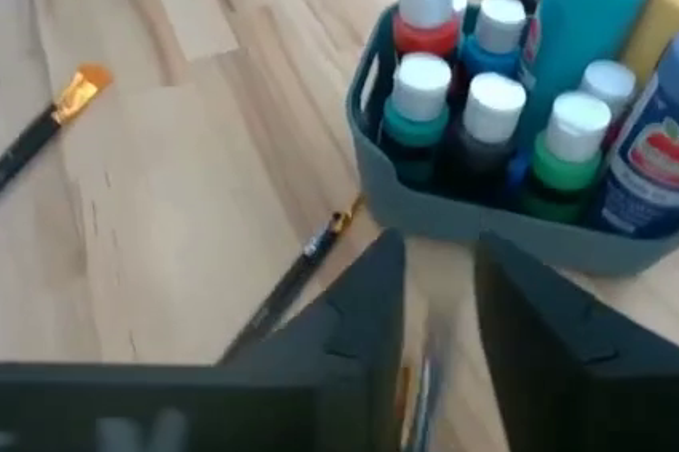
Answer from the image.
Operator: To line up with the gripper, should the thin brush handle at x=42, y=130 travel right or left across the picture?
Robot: right
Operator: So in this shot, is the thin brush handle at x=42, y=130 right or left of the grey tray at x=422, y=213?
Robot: left
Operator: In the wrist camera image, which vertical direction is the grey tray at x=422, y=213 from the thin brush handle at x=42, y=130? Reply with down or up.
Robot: down
